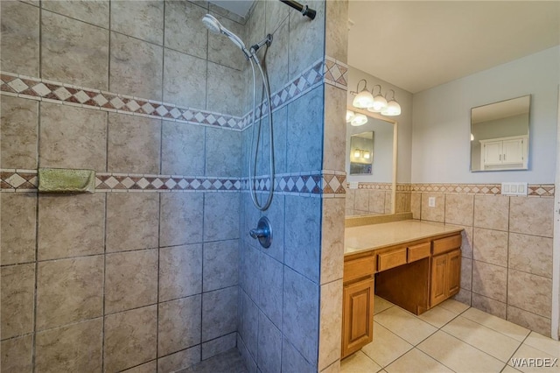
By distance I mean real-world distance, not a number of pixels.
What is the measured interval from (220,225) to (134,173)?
61 centimetres

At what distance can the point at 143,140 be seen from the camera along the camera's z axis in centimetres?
122

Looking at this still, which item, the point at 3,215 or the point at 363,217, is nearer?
the point at 3,215

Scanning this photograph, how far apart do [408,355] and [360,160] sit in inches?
63.0

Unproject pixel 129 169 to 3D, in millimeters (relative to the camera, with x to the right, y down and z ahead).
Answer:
(-859, -98, 1188)

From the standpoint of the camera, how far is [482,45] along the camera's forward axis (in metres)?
1.70

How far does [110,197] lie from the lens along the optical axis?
3.76ft

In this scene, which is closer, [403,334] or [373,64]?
[403,334]

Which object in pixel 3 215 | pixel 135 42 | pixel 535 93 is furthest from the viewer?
pixel 535 93

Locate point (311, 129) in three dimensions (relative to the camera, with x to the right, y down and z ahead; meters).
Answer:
(0.13, -0.24, 0.88)

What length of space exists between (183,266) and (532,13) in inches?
113

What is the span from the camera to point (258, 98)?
1.32 m

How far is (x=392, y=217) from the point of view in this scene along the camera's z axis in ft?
7.65

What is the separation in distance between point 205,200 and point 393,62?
209 centimetres

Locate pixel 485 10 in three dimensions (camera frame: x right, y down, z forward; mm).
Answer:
(1359, -1162, 1376)

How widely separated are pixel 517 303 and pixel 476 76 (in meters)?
2.15

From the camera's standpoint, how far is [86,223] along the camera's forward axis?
1.10 meters

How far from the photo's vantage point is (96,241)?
1.12 m

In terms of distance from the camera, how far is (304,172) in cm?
91

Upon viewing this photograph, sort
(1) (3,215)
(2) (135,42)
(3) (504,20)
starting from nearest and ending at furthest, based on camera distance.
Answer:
1. (1) (3,215)
2. (2) (135,42)
3. (3) (504,20)

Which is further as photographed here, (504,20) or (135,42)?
(504,20)

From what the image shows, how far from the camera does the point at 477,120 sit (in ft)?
6.81

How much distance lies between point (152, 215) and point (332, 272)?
1077 millimetres
